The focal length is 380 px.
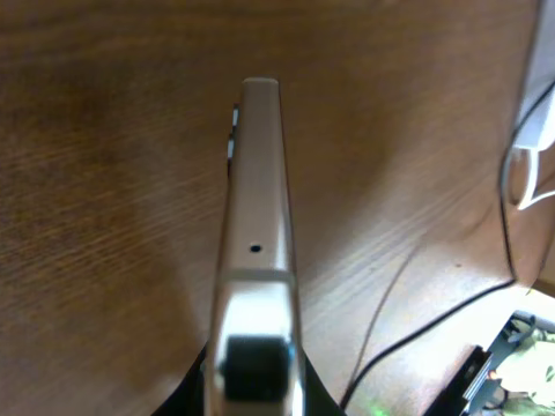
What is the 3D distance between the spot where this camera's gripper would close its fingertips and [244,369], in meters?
0.045

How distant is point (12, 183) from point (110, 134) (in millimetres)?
29

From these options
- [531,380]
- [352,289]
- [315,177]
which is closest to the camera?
[315,177]

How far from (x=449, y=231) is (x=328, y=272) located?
0.169m

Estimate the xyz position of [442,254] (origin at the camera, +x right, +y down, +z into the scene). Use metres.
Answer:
(0.146, 0.042, 0.340)

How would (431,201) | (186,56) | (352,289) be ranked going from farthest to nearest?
(431,201) → (352,289) → (186,56)

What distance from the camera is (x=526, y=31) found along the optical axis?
1.046 feet

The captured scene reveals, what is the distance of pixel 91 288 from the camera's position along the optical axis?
12.0 centimetres

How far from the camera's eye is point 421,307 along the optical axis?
34.4 cm

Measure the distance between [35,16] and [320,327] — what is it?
0.665 ft

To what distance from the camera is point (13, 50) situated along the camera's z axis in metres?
0.088

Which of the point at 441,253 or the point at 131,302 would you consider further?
the point at 441,253

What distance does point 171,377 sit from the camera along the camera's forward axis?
15.6cm

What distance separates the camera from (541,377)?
2.335m

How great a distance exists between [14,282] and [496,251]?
50.9cm

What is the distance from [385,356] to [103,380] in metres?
0.250

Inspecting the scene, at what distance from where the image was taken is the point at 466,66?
26.0 centimetres

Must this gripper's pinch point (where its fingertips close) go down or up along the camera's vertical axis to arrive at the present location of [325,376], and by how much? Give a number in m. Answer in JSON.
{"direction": "down", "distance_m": 0.079}

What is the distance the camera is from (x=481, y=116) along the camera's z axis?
30.6 centimetres

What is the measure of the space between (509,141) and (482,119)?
0.300 feet

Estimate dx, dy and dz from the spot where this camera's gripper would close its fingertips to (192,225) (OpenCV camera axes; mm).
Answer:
(-27, -27, 46)

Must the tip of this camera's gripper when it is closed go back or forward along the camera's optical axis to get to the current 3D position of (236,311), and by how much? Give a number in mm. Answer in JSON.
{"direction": "back", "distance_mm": 39}

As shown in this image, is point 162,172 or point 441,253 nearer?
point 162,172

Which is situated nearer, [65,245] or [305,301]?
[65,245]

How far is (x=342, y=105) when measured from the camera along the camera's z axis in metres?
0.181

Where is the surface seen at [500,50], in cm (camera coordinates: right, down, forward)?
(17.0, -12.1, 29.2)

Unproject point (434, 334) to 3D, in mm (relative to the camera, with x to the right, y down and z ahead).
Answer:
(164, 133, 400)
